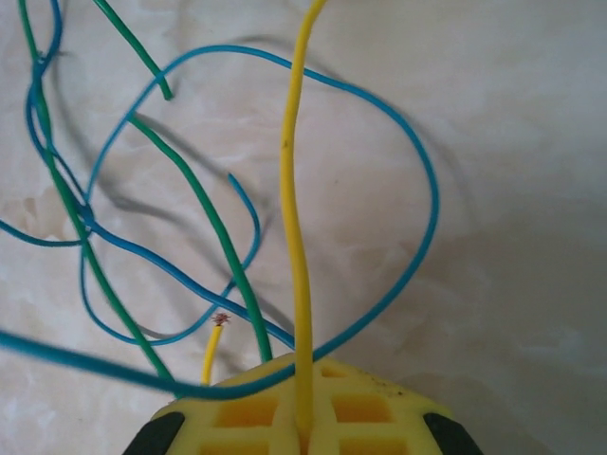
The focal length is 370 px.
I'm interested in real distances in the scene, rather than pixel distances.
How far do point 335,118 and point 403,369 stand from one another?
2.77 inches

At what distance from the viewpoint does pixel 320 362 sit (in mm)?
85

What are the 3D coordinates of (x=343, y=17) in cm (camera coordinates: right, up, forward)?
(1.2, 6.2, 10.8)

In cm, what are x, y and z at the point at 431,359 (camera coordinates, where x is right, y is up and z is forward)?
(3.1, -3.2, 9.2)

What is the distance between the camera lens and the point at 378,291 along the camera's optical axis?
9.8cm

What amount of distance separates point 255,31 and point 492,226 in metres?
0.10

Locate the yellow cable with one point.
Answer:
[289, 190]

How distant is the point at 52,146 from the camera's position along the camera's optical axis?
0.17 metres

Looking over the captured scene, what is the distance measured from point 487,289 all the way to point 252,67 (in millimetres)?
96

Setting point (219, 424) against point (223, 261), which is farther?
point (223, 261)

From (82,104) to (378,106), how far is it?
136 millimetres

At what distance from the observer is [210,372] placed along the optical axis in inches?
4.78

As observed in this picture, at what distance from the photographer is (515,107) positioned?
0.09 m

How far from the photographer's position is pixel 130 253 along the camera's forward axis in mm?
143

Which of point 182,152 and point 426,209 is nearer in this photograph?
point 426,209

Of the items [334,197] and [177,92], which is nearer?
[334,197]

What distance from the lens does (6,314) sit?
182 mm

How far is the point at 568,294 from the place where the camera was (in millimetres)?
80
